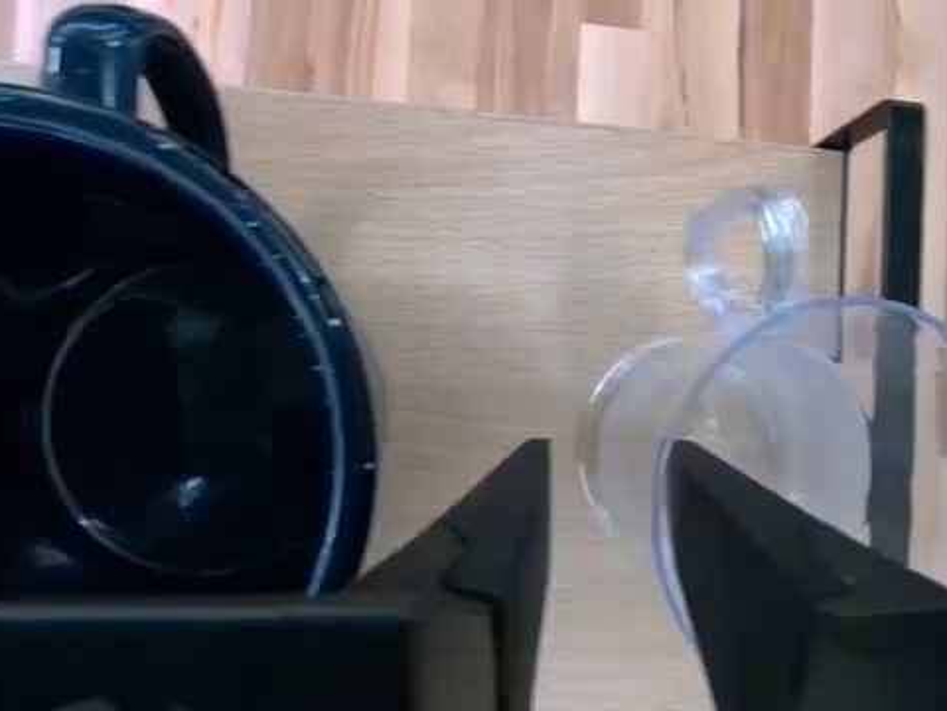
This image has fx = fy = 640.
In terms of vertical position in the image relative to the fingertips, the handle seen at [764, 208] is further up.
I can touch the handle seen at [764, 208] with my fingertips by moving 51 millimetres right, 33 millimetres up and 100 millimetres forward.
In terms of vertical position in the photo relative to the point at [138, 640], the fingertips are further up.
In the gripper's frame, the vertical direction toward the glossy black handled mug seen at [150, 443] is down.
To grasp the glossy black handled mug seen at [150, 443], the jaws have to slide left.
